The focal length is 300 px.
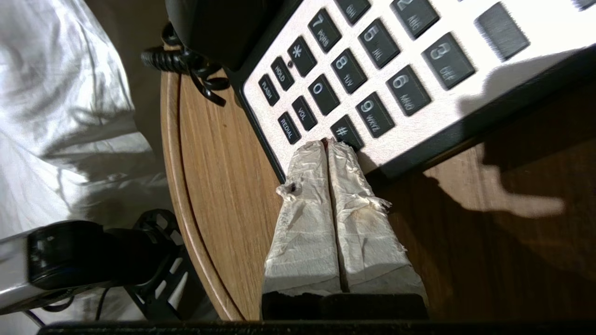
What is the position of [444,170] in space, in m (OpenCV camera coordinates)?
(0.068, 0.000, 0.137)

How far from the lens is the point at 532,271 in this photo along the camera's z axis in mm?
122

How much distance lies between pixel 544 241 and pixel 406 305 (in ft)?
0.305

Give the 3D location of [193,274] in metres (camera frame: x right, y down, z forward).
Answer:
(-0.162, 0.163, 0.470)

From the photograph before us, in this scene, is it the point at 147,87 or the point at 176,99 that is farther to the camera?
the point at 147,87

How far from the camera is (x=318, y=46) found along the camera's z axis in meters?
0.122

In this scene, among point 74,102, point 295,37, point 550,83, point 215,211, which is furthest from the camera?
point 74,102

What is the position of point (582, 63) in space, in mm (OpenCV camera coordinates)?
(70, -26, 72)

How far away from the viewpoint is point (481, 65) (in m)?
0.085

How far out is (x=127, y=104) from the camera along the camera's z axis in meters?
0.412

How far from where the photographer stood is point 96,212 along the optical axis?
0.508m

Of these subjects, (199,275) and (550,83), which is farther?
(199,275)

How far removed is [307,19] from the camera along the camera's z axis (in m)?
0.122

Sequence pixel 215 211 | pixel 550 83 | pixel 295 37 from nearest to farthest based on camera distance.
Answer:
pixel 550 83
pixel 295 37
pixel 215 211

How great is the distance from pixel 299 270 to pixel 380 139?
0.203 ft

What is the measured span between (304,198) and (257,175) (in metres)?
0.125

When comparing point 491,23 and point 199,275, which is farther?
point 199,275

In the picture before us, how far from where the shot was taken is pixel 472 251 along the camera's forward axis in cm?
13.5

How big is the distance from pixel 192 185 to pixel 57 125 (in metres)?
0.269

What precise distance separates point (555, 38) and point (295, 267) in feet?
0.285

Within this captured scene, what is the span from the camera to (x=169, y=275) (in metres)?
0.482

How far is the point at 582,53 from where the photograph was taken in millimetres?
71

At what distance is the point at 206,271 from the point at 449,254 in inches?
7.66
